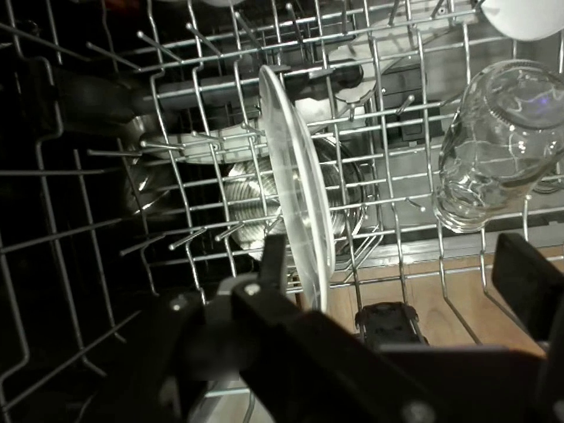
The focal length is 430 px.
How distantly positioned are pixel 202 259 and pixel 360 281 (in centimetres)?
16.5

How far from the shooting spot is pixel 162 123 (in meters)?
0.418

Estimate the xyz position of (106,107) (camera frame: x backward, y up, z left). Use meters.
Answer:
(-0.403, 0.094, 0.158)

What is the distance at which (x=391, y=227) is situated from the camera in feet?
1.443

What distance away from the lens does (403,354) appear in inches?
3.72

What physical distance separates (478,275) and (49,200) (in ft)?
1.324

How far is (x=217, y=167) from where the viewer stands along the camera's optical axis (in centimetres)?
43.4

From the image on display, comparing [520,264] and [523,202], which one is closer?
[520,264]

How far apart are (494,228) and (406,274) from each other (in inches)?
3.93

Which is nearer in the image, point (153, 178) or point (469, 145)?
point (469, 145)

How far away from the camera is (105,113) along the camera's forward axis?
40.4cm

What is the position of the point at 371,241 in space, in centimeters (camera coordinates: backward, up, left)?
(-44.3, -3.1, -9.3)

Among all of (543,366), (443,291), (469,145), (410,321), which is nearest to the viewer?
(543,366)

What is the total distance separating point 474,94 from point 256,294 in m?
0.234

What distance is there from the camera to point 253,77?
403 millimetres

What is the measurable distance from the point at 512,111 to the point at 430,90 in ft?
0.521

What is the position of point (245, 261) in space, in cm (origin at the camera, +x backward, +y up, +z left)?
(-46.4, -5.3, 3.9)

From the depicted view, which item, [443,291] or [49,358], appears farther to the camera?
[443,291]

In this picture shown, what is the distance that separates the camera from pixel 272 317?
0.103m

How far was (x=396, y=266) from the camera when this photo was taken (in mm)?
444

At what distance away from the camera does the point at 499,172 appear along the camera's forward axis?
0.941ft

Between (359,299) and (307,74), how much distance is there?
0.750 feet

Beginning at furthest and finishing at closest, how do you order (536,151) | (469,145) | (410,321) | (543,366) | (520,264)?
(410,321)
(469,145)
(536,151)
(520,264)
(543,366)
